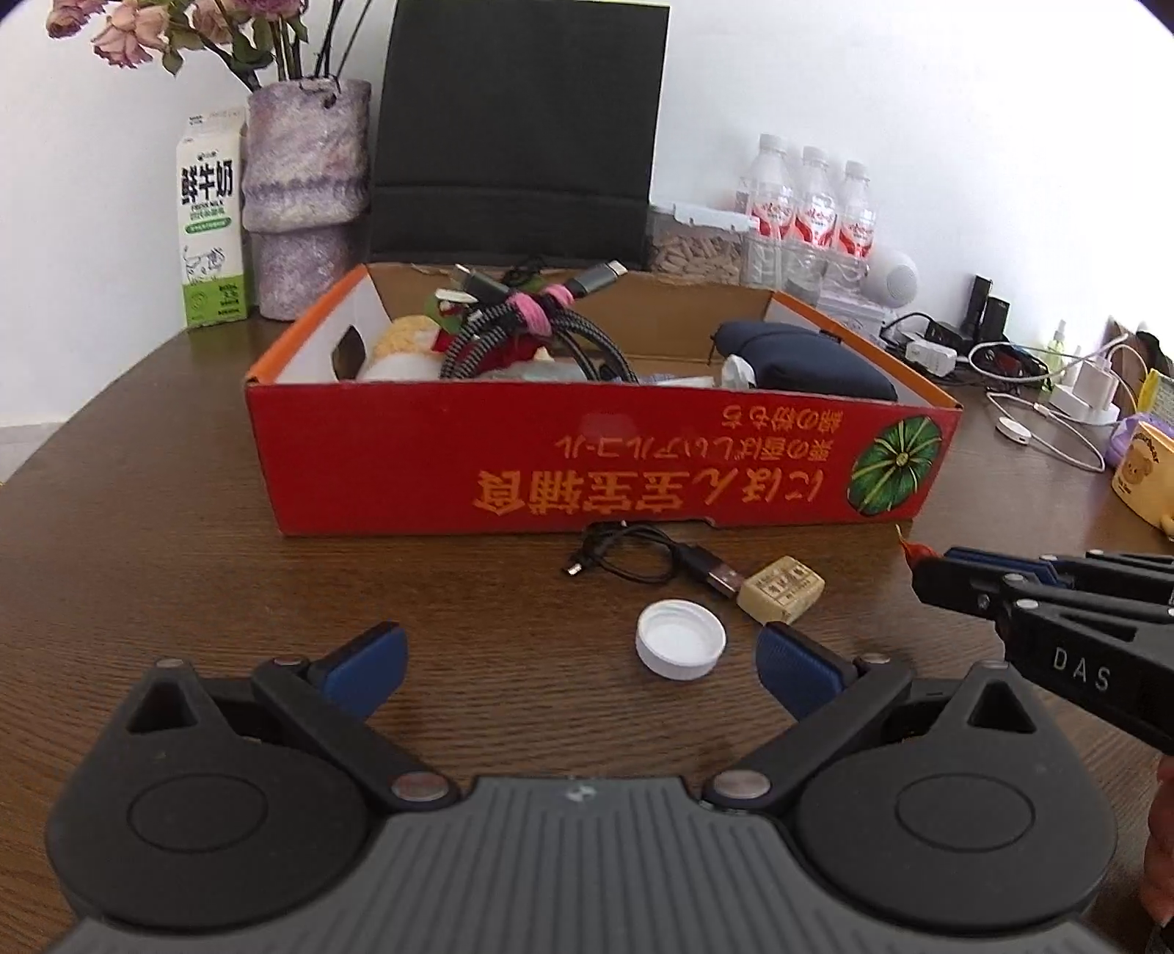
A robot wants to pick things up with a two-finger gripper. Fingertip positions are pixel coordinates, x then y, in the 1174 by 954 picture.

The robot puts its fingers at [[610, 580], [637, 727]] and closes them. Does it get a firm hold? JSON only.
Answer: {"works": false, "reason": "slips"}

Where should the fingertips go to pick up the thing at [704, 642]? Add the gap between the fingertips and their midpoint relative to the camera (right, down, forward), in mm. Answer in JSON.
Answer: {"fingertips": [[605, 625], [747, 669]], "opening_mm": 52, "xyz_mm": [32, 54, 181]}

